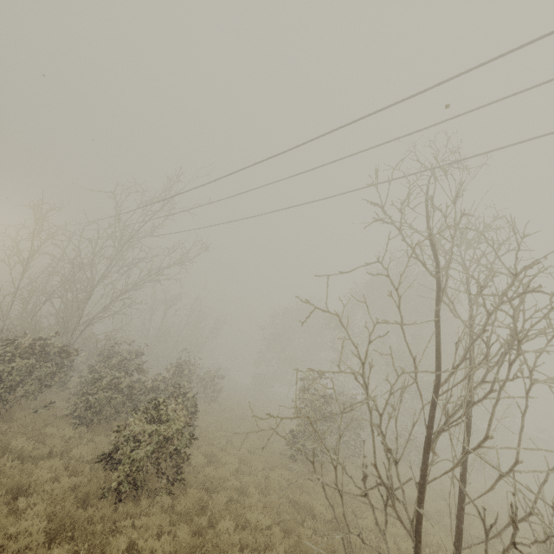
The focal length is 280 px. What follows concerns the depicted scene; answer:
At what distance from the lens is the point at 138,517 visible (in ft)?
21.1

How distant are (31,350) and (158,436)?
7.57 meters

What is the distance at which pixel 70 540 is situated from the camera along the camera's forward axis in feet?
18.3

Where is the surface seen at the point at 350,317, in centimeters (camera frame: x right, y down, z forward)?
(742, 408, 2811)

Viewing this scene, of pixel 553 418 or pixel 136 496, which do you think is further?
pixel 553 418

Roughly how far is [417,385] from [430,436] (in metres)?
0.77

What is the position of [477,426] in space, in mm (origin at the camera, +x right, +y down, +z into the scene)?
(15983, 11910, 22094)

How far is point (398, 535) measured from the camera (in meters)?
8.48

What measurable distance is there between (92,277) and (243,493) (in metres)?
14.5

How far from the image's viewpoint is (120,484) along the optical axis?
694 cm

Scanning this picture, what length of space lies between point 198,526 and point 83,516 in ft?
8.46

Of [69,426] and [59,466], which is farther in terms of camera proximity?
[69,426]

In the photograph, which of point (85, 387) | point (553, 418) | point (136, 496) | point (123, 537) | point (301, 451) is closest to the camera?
point (301, 451)

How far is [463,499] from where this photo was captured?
4.68m

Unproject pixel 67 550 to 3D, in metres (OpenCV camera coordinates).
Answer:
(-3.94, 5.12, 5.20)

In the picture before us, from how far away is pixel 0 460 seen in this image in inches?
281

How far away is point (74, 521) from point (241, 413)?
15.8 meters

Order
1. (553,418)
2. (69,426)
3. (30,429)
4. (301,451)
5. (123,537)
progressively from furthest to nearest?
1. (553,418)
2. (69,426)
3. (30,429)
4. (123,537)
5. (301,451)

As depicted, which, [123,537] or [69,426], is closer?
[123,537]

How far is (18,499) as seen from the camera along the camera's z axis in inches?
237

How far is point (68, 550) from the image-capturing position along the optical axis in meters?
4.93
